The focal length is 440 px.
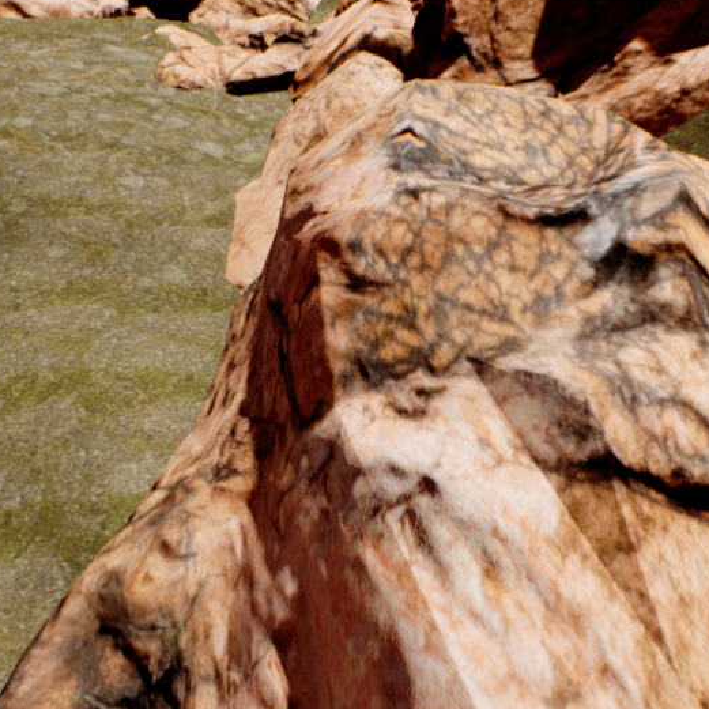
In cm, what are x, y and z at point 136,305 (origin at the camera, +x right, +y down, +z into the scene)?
(-572, -127, 1187)

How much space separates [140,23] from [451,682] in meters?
28.4

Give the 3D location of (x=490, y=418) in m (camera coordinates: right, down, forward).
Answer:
(1.14, 0.54, 3.56)

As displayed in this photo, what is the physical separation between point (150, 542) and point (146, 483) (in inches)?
78.3

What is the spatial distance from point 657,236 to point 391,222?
2477 millimetres

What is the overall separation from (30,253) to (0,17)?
19114mm

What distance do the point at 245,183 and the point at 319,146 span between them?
26.8 feet

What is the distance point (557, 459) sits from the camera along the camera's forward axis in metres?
3.24

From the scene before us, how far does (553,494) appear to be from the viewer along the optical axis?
3202 mm

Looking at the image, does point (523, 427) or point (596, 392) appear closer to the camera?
point (596, 392)

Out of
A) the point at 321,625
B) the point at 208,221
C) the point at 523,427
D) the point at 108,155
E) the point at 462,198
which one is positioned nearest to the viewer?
the point at 523,427

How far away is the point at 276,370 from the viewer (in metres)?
6.18

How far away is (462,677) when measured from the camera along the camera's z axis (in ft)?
7.97

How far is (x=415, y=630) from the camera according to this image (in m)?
2.81

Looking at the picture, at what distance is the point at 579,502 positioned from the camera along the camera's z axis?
10.1 ft

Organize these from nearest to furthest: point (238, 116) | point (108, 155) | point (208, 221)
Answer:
point (208, 221)
point (108, 155)
point (238, 116)

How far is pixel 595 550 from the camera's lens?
2.96 metres

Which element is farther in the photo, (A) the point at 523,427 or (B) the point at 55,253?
(B) the point at 55,253

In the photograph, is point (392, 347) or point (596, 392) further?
point (392, 347)

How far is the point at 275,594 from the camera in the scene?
492 cm

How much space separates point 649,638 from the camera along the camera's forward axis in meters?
2.63

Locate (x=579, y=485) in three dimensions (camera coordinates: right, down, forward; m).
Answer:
(1.66, 0.97, 3.10)

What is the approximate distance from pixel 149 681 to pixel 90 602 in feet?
5.96
